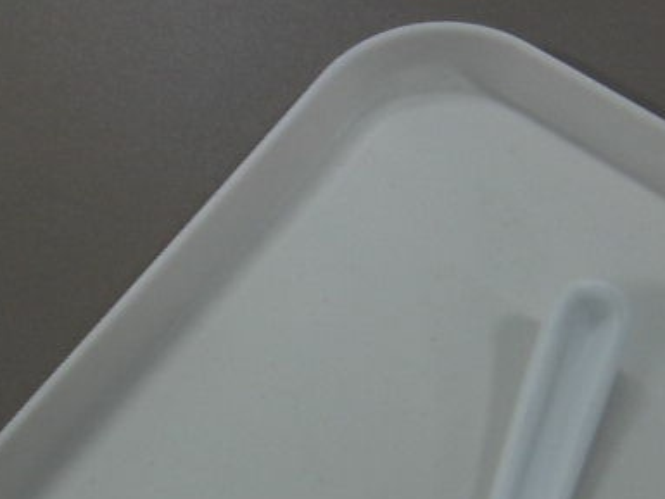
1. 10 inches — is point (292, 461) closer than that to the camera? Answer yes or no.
yes
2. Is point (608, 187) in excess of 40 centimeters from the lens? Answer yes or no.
no
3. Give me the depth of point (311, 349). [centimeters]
17.7 centimeters
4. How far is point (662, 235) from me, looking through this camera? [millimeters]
183 millimeters
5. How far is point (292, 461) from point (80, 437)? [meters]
0.046 meters
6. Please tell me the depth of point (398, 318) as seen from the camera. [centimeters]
17.8 centimeters
